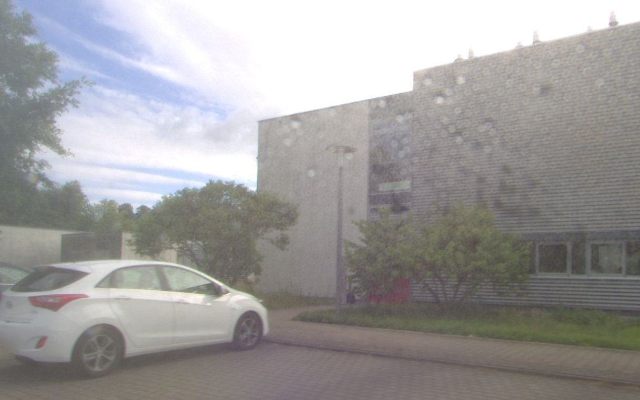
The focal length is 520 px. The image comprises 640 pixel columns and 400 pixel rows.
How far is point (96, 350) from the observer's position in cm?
663

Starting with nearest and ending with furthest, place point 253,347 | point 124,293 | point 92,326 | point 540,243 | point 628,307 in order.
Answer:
1. point 92,326
2. point 124,293
3. point 253,347
4. point 628,307
5. point 540,243

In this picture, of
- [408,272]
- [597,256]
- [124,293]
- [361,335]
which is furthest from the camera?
[597,256]

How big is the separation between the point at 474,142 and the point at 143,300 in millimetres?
13910

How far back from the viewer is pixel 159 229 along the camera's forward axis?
15149mm

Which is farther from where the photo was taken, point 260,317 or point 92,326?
point 260,317

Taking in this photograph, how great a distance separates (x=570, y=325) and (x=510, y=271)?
2360mm

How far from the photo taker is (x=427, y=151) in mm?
19312

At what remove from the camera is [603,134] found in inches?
619

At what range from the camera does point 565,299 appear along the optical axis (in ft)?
51.5

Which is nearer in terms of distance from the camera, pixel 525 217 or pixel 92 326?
pixel 92 326

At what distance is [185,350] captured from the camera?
8483 mm

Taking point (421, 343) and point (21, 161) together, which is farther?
point (21, 161)

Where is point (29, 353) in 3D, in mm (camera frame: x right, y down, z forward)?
(-3479, 1784, 6353)

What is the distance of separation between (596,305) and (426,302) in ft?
16.9

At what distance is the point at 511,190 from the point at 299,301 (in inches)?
324

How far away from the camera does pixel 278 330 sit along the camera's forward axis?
10.7 meters

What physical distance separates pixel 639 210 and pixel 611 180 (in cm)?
119

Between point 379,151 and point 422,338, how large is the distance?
42.1 feet

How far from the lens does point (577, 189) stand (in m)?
15.9

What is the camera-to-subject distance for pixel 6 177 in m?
16.8

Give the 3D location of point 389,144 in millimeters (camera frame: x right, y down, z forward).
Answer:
(3031, -2256, 22473)

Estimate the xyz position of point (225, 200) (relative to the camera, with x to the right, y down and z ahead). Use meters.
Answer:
(-2.77, 0.03, 15.68)
